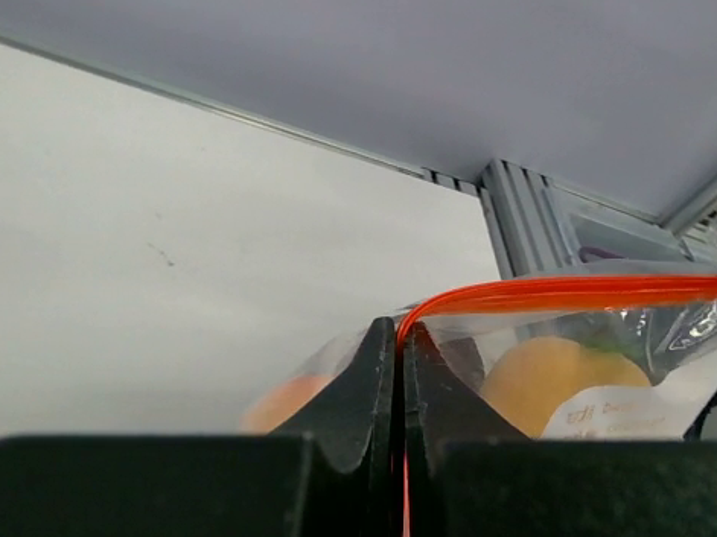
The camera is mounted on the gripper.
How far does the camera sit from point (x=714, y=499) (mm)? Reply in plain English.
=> I'd estimate 30 mm.
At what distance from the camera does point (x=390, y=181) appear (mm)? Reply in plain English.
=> About 580 mm.
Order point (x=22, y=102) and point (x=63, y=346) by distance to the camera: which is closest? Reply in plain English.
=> It's point (x=63, y=346).
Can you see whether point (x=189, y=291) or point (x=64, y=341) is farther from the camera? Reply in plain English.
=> My answer is point (x=189, y=291).
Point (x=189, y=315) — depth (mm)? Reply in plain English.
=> Depth: 392 mm.
